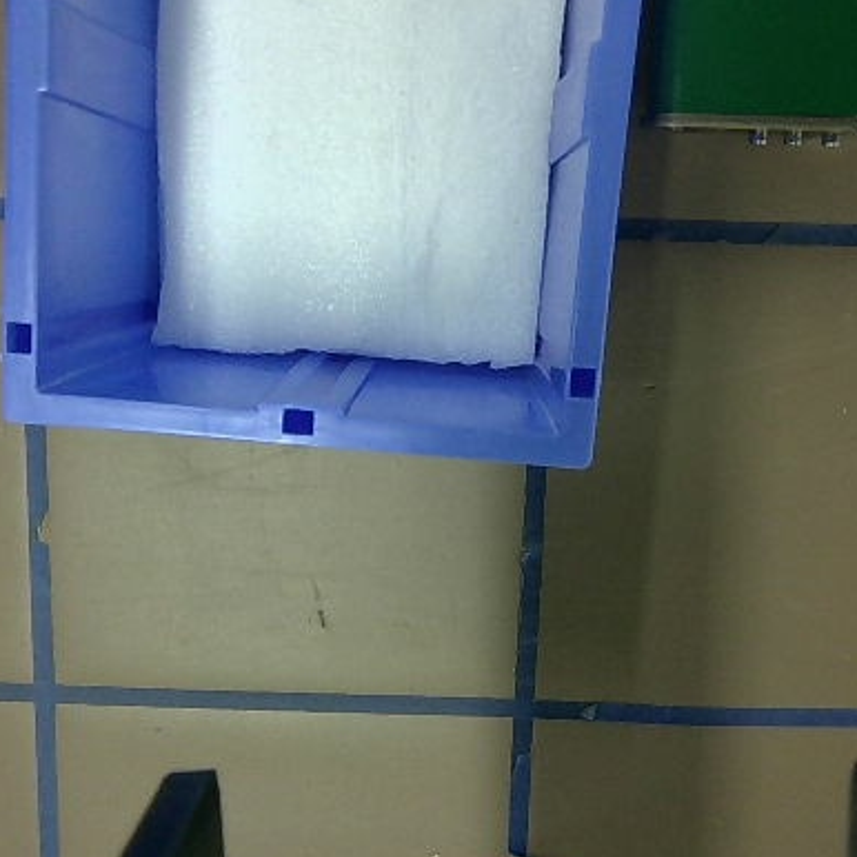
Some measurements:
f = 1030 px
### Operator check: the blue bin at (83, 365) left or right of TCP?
Left.

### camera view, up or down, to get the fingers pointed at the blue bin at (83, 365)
Up.

